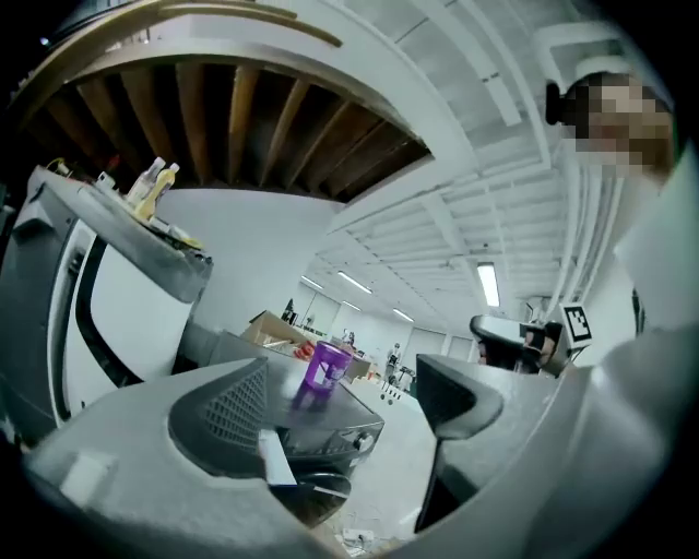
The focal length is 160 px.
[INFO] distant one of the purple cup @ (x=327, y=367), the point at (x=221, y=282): the point at (x=221, y=282)
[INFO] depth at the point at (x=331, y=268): 4.8 metres
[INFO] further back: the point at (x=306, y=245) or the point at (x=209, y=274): the point at (x=306, y=245)
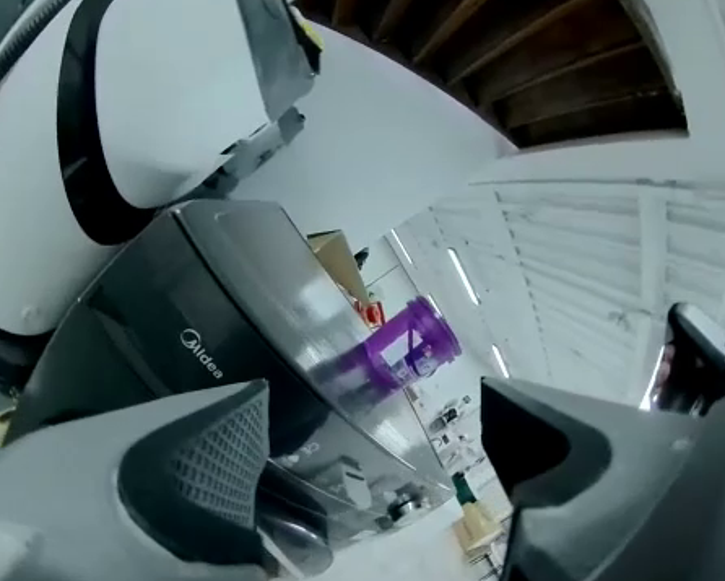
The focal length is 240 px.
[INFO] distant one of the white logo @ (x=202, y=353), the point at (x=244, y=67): the point at (x=244, y=67)
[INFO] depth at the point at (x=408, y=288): 8.0 metres
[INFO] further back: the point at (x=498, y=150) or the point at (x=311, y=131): the point at (x=498, y=150)
